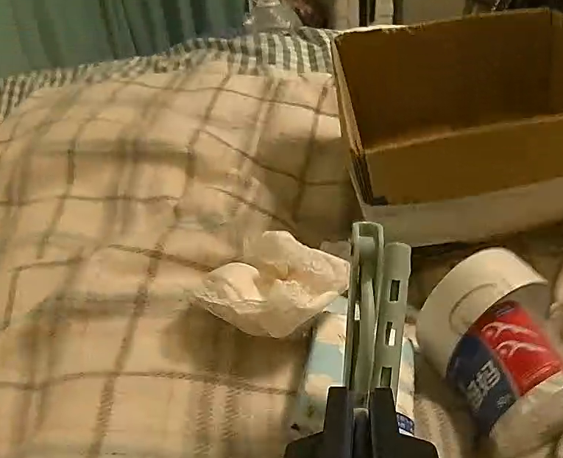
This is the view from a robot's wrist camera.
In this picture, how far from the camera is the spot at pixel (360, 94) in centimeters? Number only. 40.3
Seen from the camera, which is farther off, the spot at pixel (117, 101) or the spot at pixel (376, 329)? spot at pixel (117, 101)
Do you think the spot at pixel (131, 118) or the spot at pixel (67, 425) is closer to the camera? spot at pixel (67, 425)
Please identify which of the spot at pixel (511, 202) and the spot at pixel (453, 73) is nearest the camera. spot at pixel (511, 202)
